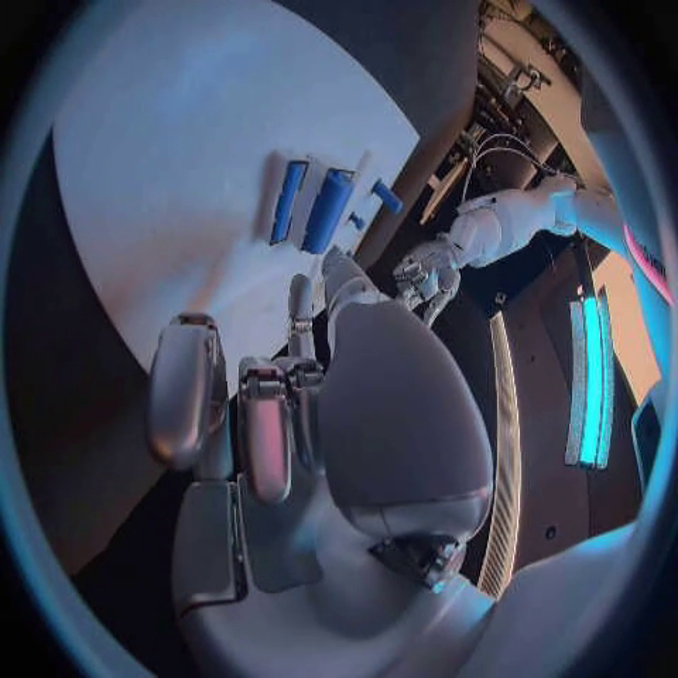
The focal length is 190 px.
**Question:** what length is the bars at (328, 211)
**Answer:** 2.6 inches.

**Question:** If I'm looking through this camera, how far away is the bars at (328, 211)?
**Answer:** 5.6 inches.

